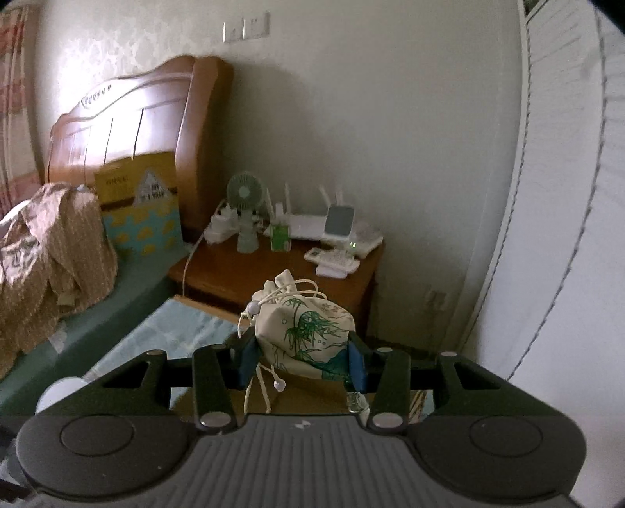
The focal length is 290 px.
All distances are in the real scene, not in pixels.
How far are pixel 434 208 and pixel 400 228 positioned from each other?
0.12 metres

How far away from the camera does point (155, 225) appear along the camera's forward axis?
0.77m

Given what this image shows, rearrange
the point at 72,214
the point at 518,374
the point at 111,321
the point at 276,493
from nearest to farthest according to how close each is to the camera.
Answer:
1. the point at 276,493
2. the point at 518,374
3. the point at 111,321
4. the point at 72,214

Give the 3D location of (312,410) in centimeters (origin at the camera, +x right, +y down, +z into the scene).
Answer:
(0.9, 16.2, 30.8)

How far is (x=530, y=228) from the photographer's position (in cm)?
44.0

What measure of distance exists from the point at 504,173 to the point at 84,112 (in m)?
1.86

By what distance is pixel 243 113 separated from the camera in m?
0.83

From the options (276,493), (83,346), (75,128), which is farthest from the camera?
(75,128)

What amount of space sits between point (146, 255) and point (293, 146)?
55.7 cm

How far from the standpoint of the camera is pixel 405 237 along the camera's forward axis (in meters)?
0.82

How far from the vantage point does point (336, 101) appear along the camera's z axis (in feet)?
2.34

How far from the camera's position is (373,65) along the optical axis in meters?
0.62

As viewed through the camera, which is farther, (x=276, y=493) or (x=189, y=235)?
(x=189, y=235)

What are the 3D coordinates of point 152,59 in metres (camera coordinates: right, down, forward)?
(-0.635, -0.873, 0.847)

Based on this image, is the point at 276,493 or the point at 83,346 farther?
the point at 83,346

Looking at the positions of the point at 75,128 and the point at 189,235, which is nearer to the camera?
the point at 189,235

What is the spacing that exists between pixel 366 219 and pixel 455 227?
26.7 centimetres

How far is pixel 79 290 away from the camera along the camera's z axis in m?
0.61

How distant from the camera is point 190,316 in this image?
462mm

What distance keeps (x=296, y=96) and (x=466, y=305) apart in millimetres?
824

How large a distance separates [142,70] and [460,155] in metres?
1.27

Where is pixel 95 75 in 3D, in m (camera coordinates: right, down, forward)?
(-1.132, -1.052, 0.994)

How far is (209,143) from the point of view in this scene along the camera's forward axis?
782 millimetres
